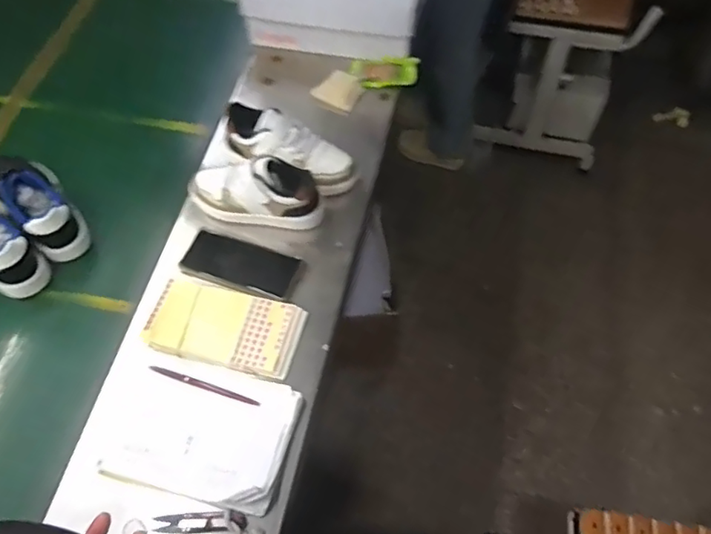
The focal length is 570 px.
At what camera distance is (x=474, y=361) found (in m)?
1.470

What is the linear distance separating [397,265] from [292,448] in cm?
99.0

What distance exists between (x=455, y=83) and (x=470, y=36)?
0.126 metres

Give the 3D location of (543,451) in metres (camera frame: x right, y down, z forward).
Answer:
(0.457, 0.451, 1.325)

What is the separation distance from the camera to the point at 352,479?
1219mm

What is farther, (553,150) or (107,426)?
(553,150)

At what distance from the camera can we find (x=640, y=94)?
1.897 meters

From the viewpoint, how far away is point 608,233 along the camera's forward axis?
1722mm

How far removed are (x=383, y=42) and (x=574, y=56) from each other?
0.871 meters

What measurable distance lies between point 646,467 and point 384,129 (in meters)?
1.009

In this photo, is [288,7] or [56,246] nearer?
[56,246]

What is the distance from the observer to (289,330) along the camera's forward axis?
2.419ft

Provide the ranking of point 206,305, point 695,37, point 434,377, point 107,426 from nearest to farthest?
point 107,426 < point 206,305 < point 434,377 < point 695,37

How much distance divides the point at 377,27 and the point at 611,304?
3.314 feet

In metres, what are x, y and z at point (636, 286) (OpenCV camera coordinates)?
(0.798, 0.061, 1.608)

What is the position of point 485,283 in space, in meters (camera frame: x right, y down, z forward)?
(0.369, 0.053, 1.620)

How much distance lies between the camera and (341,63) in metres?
1.020

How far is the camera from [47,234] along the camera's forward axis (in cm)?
80.2

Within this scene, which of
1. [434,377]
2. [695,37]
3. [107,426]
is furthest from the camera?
[695,37]

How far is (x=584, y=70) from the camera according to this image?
5.465ft

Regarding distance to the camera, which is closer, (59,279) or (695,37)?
(59,279)

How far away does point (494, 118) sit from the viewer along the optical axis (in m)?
2.091

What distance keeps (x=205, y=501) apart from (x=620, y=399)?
115.8 cm
